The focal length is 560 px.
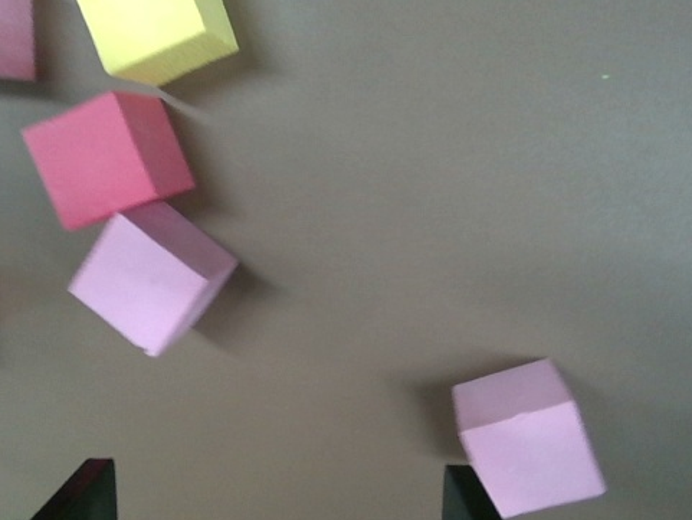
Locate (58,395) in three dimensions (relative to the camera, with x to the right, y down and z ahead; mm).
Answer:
(-216, 101, 402)

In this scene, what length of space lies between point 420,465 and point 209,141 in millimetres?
258

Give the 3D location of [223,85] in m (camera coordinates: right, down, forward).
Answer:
(-0.076, -0.107, 0.343)

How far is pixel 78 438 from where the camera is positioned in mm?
408

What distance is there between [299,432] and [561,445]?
0.566 feet

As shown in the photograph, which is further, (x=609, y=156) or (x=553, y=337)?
(x=553, y=337)

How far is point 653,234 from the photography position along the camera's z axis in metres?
0.334

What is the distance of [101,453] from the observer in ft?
1.339

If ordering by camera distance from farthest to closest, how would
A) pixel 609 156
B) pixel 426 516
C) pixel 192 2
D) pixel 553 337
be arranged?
1. pixel 426 516
2. pixel 553 337
3. pixel 609 156
4. pixel 192 2

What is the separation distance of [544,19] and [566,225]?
0.116 meters

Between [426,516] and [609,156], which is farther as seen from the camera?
[426,516]

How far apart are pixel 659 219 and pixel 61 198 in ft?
1.125

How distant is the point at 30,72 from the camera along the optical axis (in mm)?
350

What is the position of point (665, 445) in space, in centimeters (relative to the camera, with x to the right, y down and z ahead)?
(20.3, 11.8, 36.0)

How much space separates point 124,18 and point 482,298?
25.7 cm

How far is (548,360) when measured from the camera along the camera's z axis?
353 millimetres

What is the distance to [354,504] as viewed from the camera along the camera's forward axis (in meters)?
0.393

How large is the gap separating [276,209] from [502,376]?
17.6 centimetres

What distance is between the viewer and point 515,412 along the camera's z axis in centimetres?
30.3

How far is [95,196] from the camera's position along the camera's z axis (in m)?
0.304

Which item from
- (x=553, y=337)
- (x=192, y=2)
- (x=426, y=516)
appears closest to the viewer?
(x=192, y=2)

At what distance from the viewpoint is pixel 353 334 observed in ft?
1.203

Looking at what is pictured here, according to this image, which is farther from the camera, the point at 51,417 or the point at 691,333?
the point at 51,417
